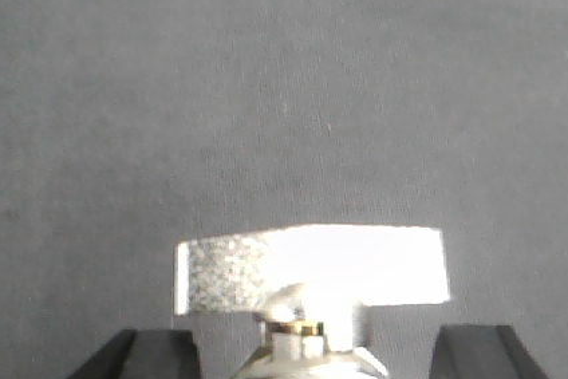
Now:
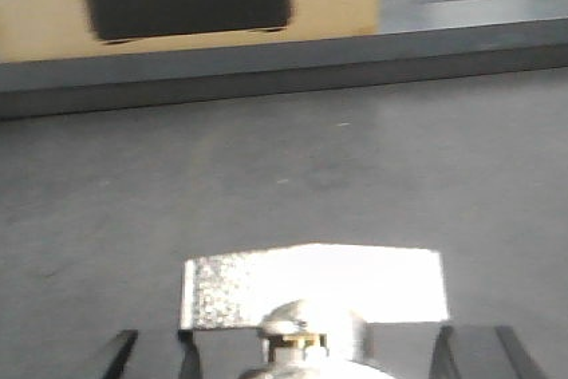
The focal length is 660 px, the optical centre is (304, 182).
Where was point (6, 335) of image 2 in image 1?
[45, 9]
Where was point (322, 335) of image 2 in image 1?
moved
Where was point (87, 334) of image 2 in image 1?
[132, 14]
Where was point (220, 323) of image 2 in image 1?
moved
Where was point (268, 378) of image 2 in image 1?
on the gripper
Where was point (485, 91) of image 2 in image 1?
out of view
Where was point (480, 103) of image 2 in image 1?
out of view
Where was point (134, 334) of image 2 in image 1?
on the gripper
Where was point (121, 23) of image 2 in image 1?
out of view
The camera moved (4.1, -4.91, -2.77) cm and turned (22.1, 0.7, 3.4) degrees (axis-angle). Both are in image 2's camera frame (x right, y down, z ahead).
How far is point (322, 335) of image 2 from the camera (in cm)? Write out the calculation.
Same point in image 1: it moved, so can't triangulate
Depth by eye ≈ 12.3 cm
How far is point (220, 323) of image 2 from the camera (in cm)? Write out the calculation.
Same point in image 1: it moved, so can't triangulate
Depth by eye ≈ 14.1 cm
